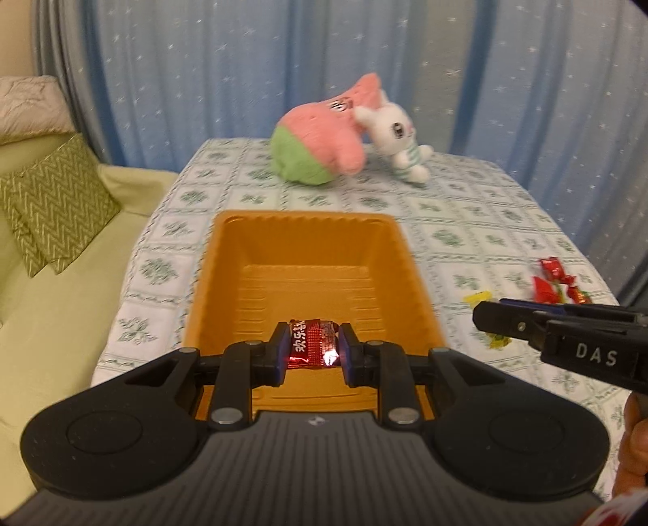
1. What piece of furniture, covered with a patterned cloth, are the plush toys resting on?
Table
2. Find the depth of the white bunny plush seen at (x=397, y=137). (Unit: millimetres) Use a full sentence.
Measured from the camera, the white bunny plush seen at (x=397, y=137) is 491 mm away.
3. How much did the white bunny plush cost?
Can't tell from the photo.
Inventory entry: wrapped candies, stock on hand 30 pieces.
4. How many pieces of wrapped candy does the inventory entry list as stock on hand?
The entry lists 30 pieces.
5. How much more distant from the viewpoint is the pink-and-green plush seen at (x=320, y=133) than the empty orange tray seen at (x=308, y=238)? (Unit: millimetres) Use a full sentence.
Depth-wise, the pink-and-green plush seen at (x=320, y=133) exceeds the empty orange tray seen at (x=308, y=238) by 94 mm.
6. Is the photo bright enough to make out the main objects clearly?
Yes, the scene is lit well enough to see the main objects clearly.
